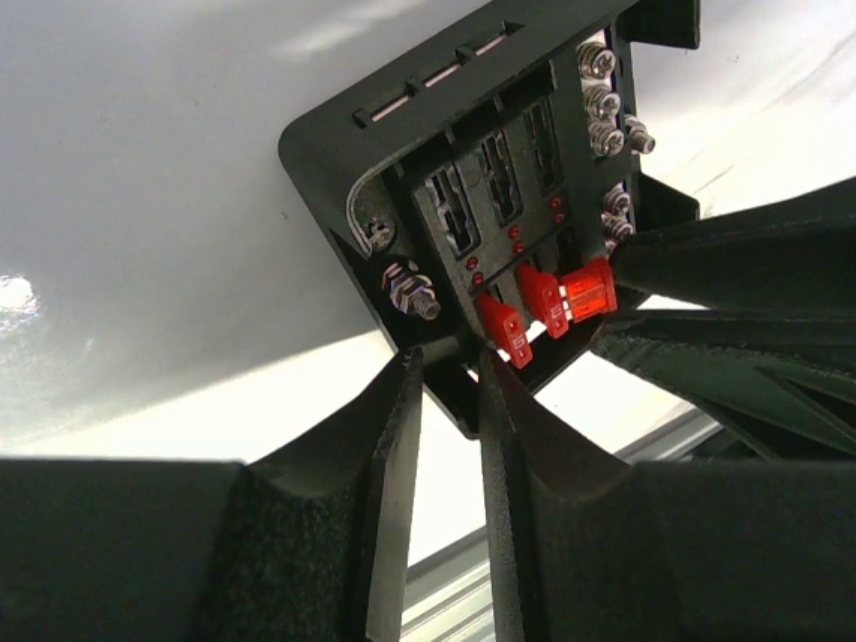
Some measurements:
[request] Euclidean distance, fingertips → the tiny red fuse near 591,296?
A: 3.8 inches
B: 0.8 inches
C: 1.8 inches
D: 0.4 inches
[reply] C
